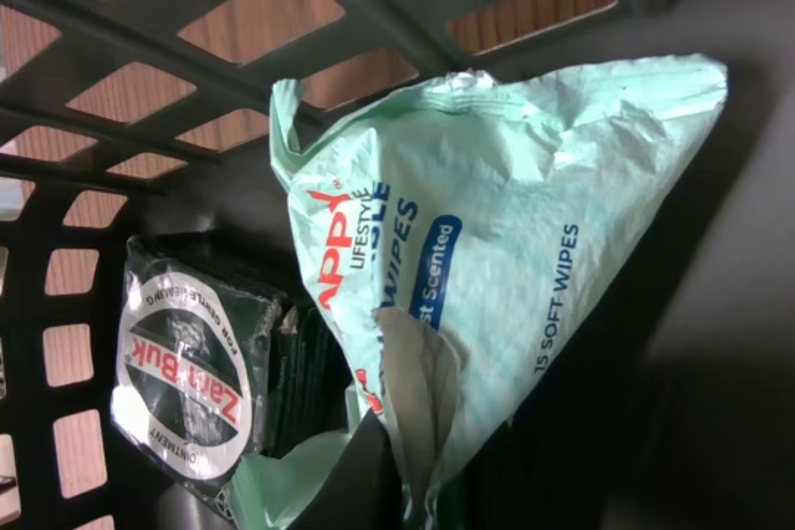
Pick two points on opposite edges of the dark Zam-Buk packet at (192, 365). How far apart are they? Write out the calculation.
Physical size: about 6.7 cm
Edge pixels: (176, 478), (210, 241)
Size in pixels = sqrt((210 - 176)^2 + (478 - 241)^2) = 239 px
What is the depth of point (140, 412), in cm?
13.8
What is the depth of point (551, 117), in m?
0.080
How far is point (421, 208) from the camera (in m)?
0.079
